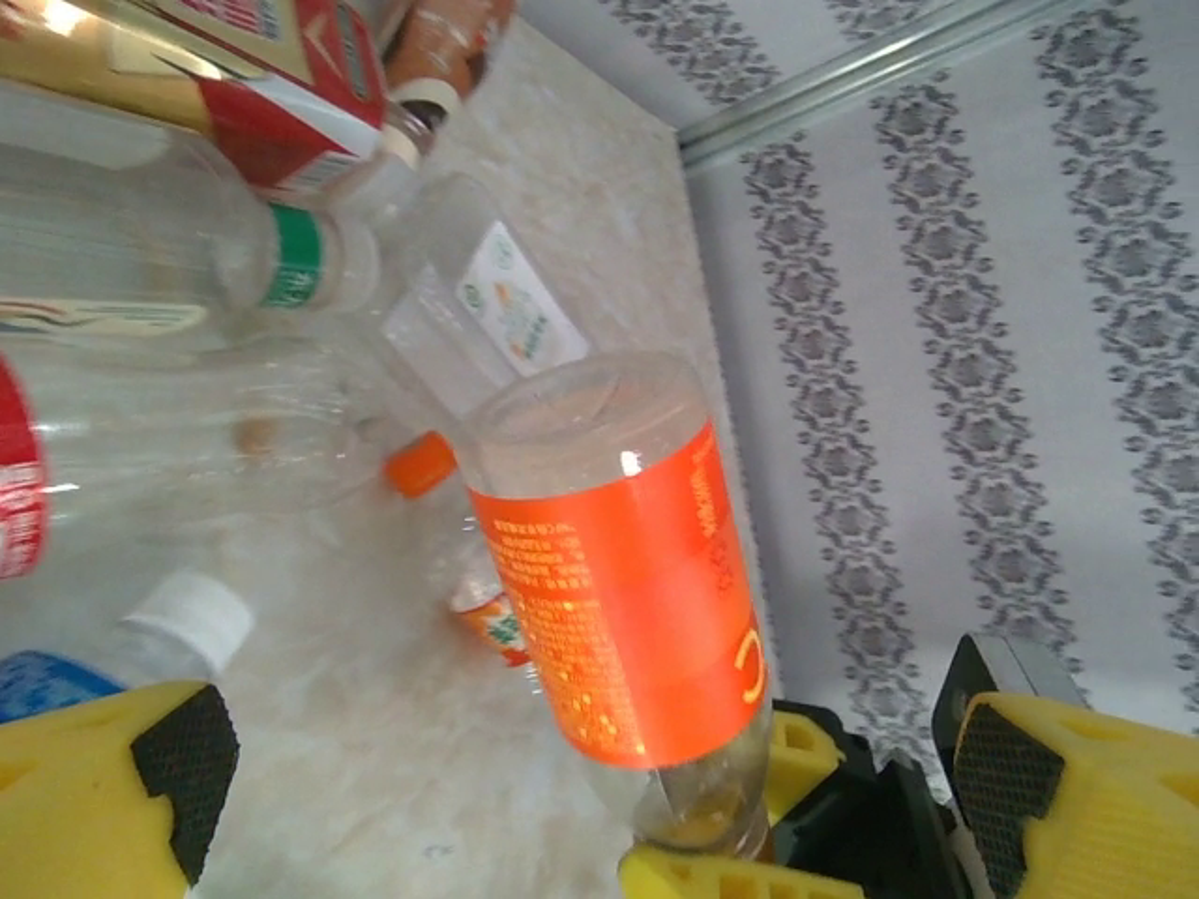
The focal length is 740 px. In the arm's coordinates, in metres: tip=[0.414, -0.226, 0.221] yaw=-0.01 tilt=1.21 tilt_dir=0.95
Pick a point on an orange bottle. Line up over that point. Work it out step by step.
Orange bottle: pixel (628, 562)
Spot straight below the gripper: left of the picture
Offset right in the picture ≈ 0.044 m
Offset up in the picture ≈ 0.034 m
Picture right, in the arm's axes = (cos(yaw), sin(yaw)) = (cos(-0.01), sin(-0.01)) = (1.000, -0.010)
Picture up, in the arm's axes = (-sin(yaw), cos(yaw)) = (0.010, 1.000)
Move = offset right × picture right + offset up × picture up = 0.044 × (1.000, -0.010) + 0.034 × (0.010, 1.000) = (0.044, 0.034) m
New position = tip + move = (0.414, -0.226) + (0.044, 0.034) = (0.458, -0.192) m
Length of the move = √(0.044² + 0.034²) = 0.056 m
Lined up before the move (within 0.02 m)? 0.056 ≥ 0.02, so no
